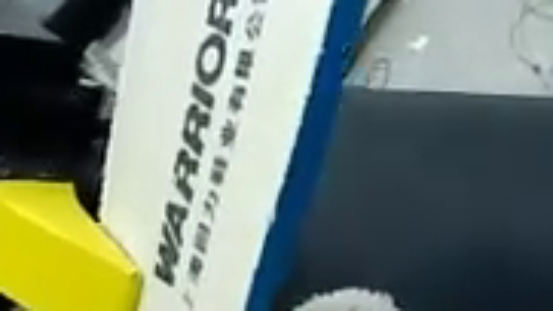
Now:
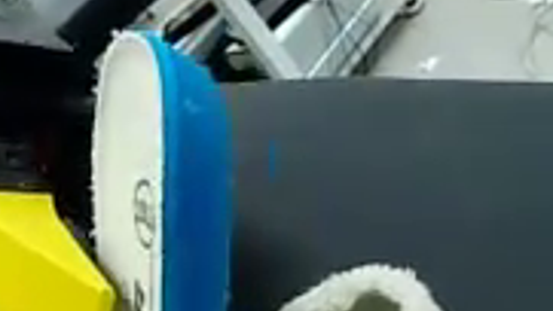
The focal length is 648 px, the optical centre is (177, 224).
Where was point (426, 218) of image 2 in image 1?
[405, 235]
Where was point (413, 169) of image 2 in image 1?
[394, 184]
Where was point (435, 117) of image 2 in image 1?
[416, 130]
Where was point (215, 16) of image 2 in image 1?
hidden
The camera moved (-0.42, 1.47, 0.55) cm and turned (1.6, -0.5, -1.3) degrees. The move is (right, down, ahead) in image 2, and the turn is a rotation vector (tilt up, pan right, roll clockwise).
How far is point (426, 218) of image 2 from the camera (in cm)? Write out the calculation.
In image 1: (405, 235)
Lens distortion: too large to triangulate
Depth ≈ 21.8 cm
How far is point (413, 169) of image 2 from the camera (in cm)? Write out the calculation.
In image 1: (394, 184)
Lens distortion: too large to triangulate
Depth ≈ 23.9 cm
